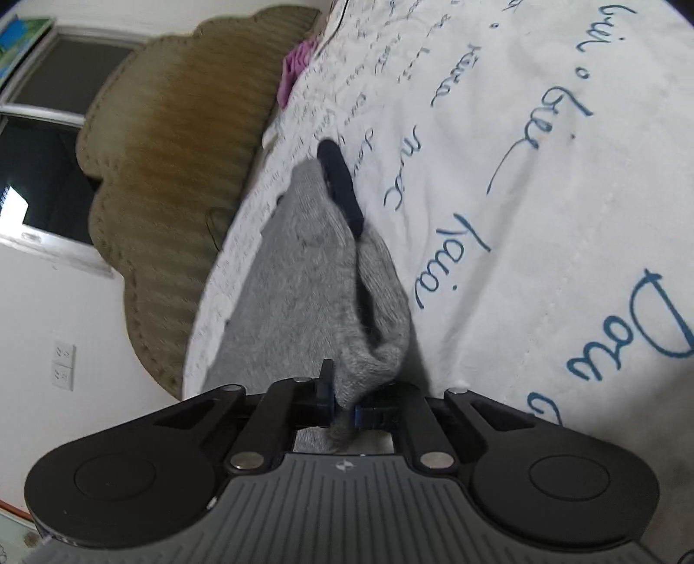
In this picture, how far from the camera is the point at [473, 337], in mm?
The depth is 99 mm.
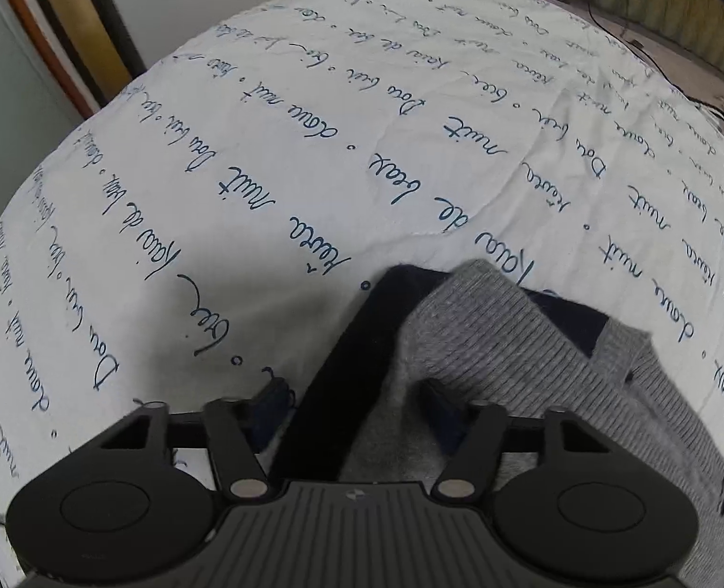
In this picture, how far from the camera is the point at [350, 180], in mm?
The depth is 202 mm.
